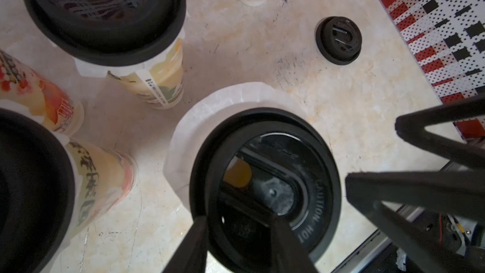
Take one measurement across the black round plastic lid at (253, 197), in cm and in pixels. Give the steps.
Physical size ≈ 7.2 cm
Opposite edges: (207, 217), (334, 162)
Size in the image = sqrt((334 - 207)^2 + (217 - 162)^2) = 138 px
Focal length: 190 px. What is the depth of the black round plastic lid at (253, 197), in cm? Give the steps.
Depth = focal length * physical size / size in the image = 190 * 7.2 / 138 = 9.9 cm
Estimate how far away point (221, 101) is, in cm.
11.5
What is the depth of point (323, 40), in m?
0.350
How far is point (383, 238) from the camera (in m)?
0.304
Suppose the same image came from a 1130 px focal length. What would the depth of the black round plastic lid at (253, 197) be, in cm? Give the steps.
Depth = focal length * physical size / size in the image = 1130 * 7.2 / 138 = 59.0 cm
